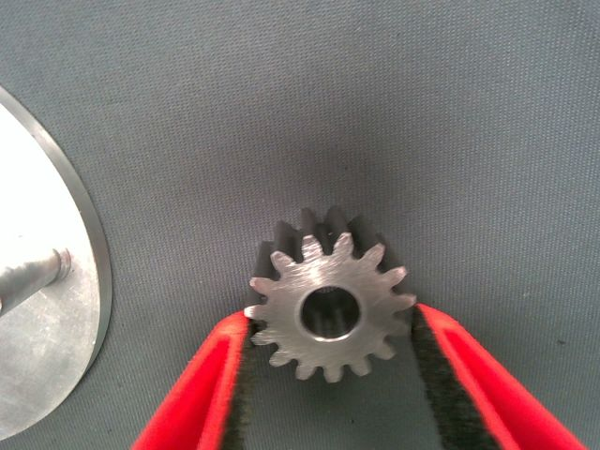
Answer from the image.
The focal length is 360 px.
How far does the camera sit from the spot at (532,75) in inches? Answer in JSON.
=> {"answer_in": 3.7}
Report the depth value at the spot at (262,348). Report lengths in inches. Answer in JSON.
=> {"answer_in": 4.7}
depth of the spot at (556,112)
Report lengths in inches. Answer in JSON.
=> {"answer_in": 3.8}
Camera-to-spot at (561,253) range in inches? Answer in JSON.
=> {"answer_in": 4.3}
